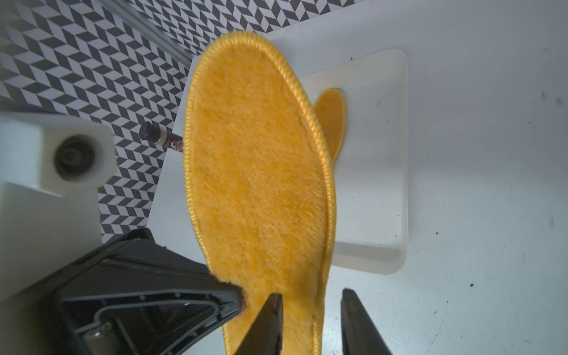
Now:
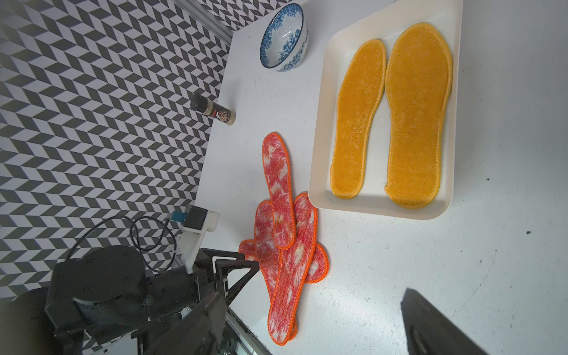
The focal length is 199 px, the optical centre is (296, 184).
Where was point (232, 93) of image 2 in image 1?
hidden
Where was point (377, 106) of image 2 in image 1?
[338, 153]
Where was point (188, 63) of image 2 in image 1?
[139, 84]
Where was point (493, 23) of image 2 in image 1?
[433, 89]
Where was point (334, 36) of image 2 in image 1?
hidden
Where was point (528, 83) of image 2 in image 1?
[463, 146]
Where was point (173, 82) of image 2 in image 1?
[119, 104]
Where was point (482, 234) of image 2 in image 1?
[437, 284]
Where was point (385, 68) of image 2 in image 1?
[344, 117]
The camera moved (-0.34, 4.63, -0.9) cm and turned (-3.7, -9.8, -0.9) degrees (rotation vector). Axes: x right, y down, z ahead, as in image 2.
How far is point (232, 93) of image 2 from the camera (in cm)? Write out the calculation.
In image 1: hidden, so can't triangulate
Estimated depth ≈ 57.8 cm
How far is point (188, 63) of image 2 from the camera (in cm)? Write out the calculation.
In image 1: (139, 84)
Lens distortion: small, but non-square pixels can throw off triangulation
Estimated depth ≈ 61.5 cm
